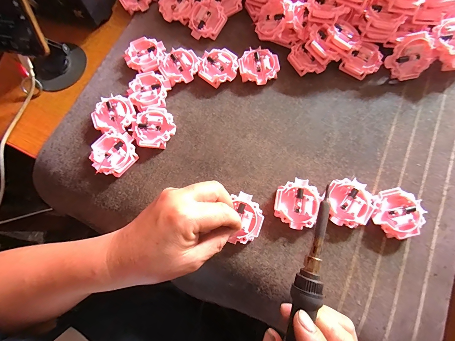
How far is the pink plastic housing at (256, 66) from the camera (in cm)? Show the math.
Opposite edges: (238, 66), (280, 66)
Real size ≈ 5.6 cm
Size in pixels = 280 - 238 = 42 px
Focal length ≈ 230 px
Distance = focal length × real size / size in pixels = 230 × 5.6 / 42 = 30.7 cm
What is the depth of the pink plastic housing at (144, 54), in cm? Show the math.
Opposite edges: (123, 55), (165, 55)
Real size ≈ 5.9 cm
Size in pixels = 165 - 123 = 42 px
Distance = focal length × real size / size in pixels = 230 × 5.9 / 42 = 32.3 cm
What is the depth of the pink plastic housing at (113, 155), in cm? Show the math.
Opposite edges: (88, 157), (138, 157)
Real size ≈ 6.2 cm
Size in pixels = 138 - 88 = 50 px
Distance = focal length × real size / size in pixels = 230 × 6.2 / 50 = 28.5 cm
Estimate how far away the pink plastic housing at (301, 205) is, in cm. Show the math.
Opposite edges: (296, 177), (296, 230)
Real size ≈ 6.0 cm
Size in pixels = 230 - 177 = 53 px
Distance = focal length × real size / size in pixels = 230 × 6.0 / 53 = 26.0 cm
